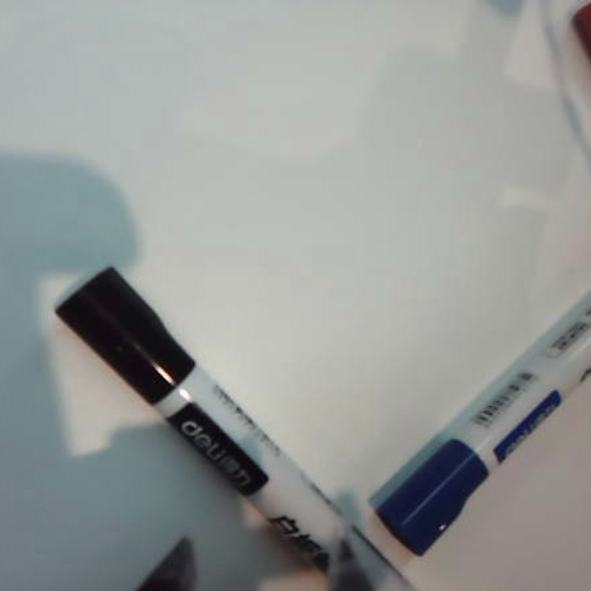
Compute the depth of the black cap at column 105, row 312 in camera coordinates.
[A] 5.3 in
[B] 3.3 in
A
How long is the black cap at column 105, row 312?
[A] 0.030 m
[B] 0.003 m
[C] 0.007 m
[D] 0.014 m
A
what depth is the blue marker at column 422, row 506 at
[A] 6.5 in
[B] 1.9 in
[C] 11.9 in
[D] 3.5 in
A
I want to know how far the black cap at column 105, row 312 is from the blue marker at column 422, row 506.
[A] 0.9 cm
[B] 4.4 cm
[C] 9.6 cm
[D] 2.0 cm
C
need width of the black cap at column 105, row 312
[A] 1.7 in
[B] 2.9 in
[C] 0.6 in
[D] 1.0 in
C
